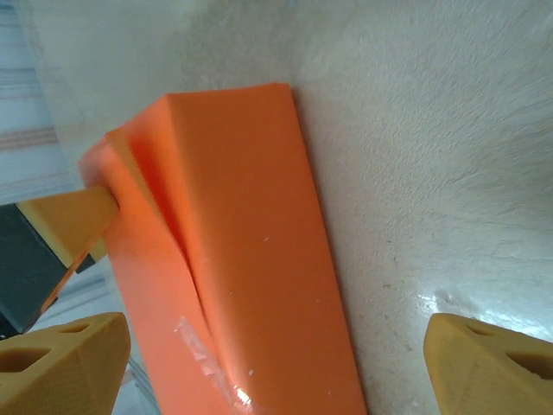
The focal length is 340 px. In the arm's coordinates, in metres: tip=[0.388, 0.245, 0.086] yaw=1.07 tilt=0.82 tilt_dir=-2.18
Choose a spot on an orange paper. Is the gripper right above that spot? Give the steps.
Orange paper: pixel (216, 241)
Where the gripper would land: (410, 241)
Error right in the image ≈ -0.046 m
Error up in the image ≈ 0.005 m
Image right, in the arm's axes = (cos(yaw), sin(yaw)) = (cos(1.07), sin(1.07)) = (0.480, 0.877)
Image up, in the arm's axes = (-sin(yaw), cos(yaw)) = (-0.877, 0.480)
Move = error right × image right + error up × image up = -0.046 × (0.480, 0.877) + 0.005 × (-0.877, 0.480) = (-0.026, -0.038) m
Goal = tip + move = (0.388, 0.245) + (-0.026, -0.038) = (0.362, 0.207) m
Length of the move = √((-0.026)² + (-0.038)²) = 0.046 m
Lined up (within 0.02 m)? 0.046 ≥ 0.02, so no
